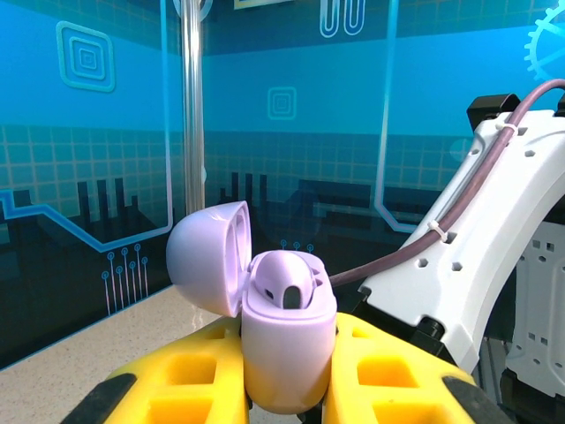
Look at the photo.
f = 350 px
Q1. if the fingers only open to 30 mm, is the earbud at (281, 277) narrow enough for them?
Options: No | Yes
A1. Yes

Q2. where is the lid at (208, 245) relative to the earbud at (281, 277) in camera left/right, up/down, forward/back terms? In mm, please.
A2. left: 14 mm, up: 6 mm, back: 1 mm

